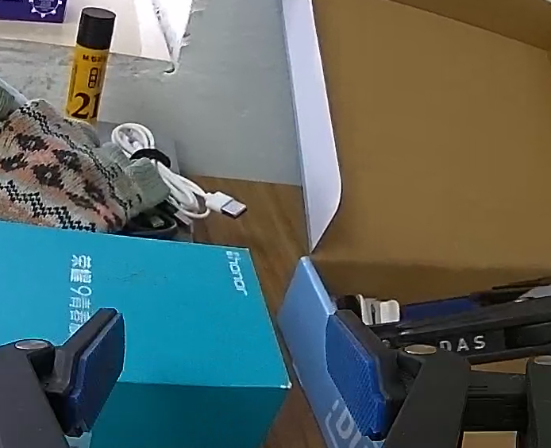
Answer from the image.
The z-distance from the camera to the open cardboard box @ x=441, y=109 is 466 mm.
Checking pixel x=320, y=282 against pixel x=45, y=306, the one with less depth is pixel x=45, y=306.
From the viewpoint of this photo, the teal phone box @ x=9, y=292 is 217 mm away.
Along the camera's viewing axis, the yellow can @ x=91, y=69 is 406 mm out.
Of pixel x=128, y=358 and pixel x=210, y=63, the one in front from the camera's view is pixel x=128, y=358.
Measured in 3D, the distance from the yellow can @ x=91, y=69 to the open cardboard box @ x=441, y=109 is 275 mm.
Judging by eye, pixel x=280, y=71 is 518 mm from the camera.
Looking through the camera, pixel x=519, y=80 is about 529 mm away.
